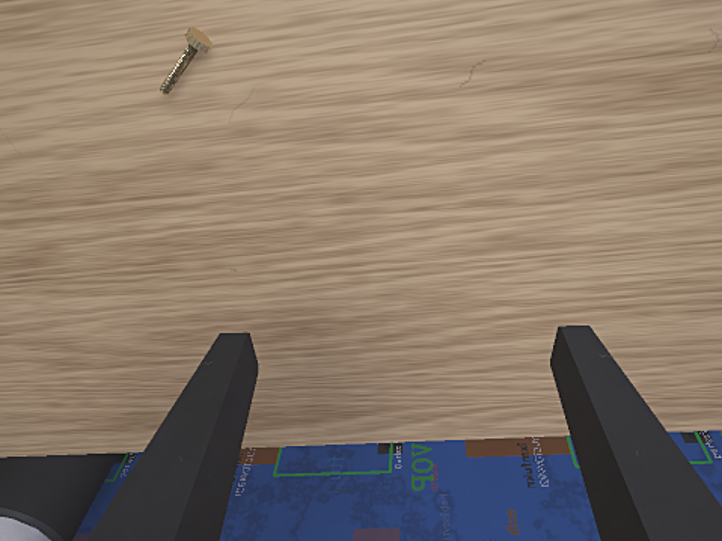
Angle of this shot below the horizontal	55°
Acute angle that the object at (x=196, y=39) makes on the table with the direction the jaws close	44°
